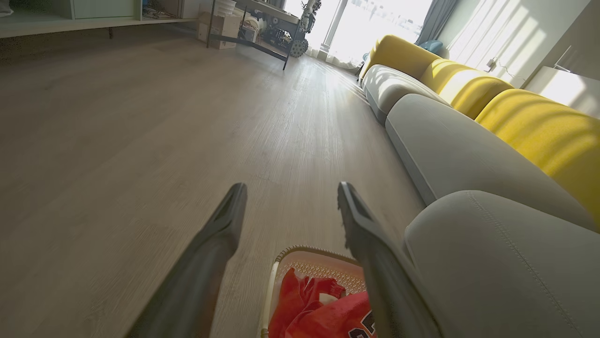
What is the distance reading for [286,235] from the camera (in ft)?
2.28

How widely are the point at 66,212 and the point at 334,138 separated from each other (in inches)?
47.57

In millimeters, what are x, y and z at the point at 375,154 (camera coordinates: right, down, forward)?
(485, -49, 1435)

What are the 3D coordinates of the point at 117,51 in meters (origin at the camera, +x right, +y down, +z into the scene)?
(-1.091, -0.670, 1.346)

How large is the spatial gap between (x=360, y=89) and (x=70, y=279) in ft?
9.75

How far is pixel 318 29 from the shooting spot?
3.56 m

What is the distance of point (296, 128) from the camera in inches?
52.61

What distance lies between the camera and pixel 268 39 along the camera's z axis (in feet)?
10.62

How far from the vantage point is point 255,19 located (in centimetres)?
286.4

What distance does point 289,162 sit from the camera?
1.02 m

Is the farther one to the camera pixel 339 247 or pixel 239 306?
pixel 339 247

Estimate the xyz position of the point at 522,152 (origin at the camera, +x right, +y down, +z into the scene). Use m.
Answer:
(1.250, -0.052, 1.223)

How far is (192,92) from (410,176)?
4.330 ft

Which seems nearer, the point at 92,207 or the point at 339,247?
the point at 92,207

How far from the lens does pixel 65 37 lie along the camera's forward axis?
49.41 inches

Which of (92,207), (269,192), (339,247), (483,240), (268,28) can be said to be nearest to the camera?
(483,240)

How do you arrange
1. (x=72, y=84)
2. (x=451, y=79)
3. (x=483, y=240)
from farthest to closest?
(x=451, y=79) → (x=72, y=84) → (x=483, y=240)

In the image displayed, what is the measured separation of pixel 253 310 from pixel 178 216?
0.32m

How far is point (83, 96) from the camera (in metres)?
0.90

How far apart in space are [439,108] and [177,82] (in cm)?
154.2

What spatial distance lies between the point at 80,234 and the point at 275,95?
137.3cm

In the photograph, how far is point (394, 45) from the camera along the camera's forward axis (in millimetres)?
2665

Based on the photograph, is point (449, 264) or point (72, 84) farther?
point (72, 84)
